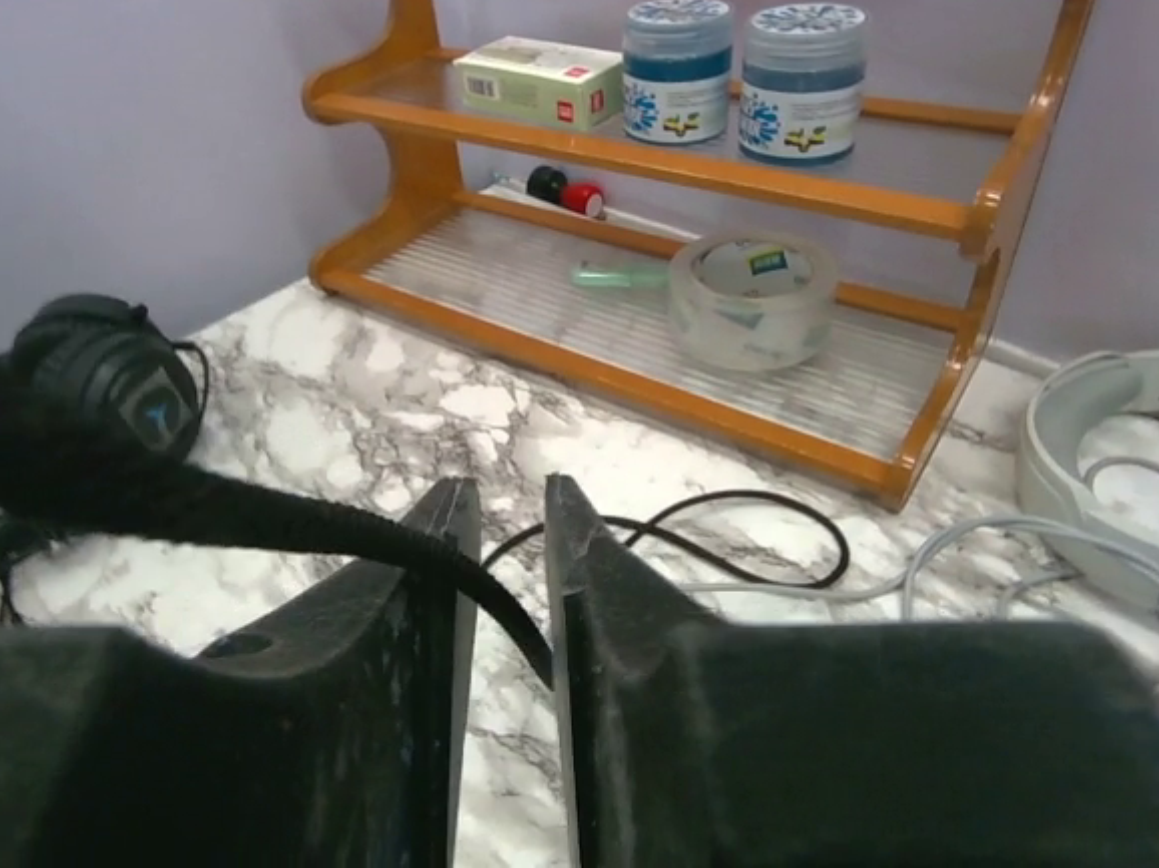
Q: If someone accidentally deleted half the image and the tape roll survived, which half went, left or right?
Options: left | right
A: left
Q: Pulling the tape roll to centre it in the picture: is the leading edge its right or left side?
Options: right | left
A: left
